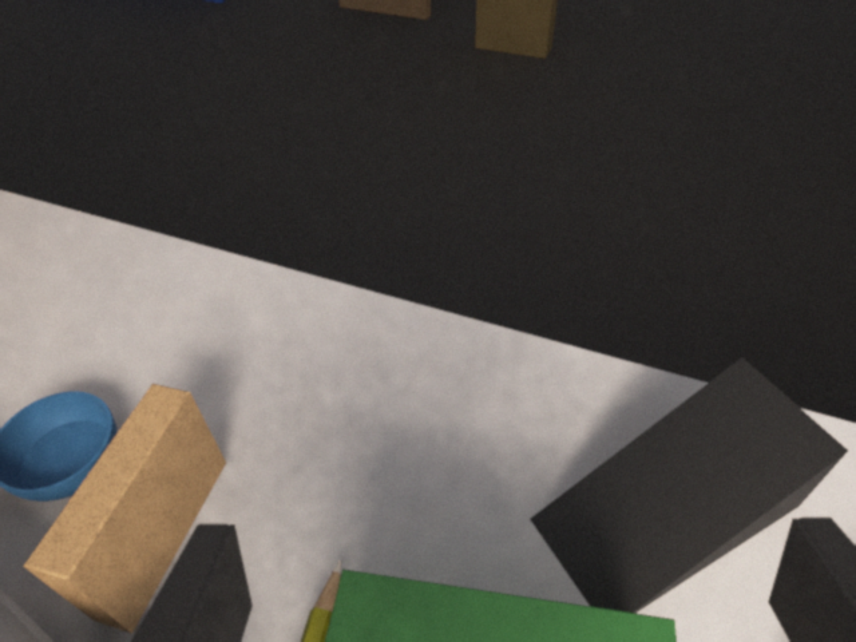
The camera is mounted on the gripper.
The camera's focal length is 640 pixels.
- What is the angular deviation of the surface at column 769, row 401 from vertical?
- Approximately 66°
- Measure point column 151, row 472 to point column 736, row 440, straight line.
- Approximately 22.3 centimetres
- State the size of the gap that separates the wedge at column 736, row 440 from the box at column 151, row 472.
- Approximately 13.7 centimetres
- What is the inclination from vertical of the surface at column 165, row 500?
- Approximately 0°
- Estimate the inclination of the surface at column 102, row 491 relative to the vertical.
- Approximately 90°
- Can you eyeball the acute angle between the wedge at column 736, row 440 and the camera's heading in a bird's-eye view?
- Approximately 63°
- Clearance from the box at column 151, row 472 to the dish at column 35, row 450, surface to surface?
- Approximately 2.9 centimetres
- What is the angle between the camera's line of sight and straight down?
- Approximately 42°
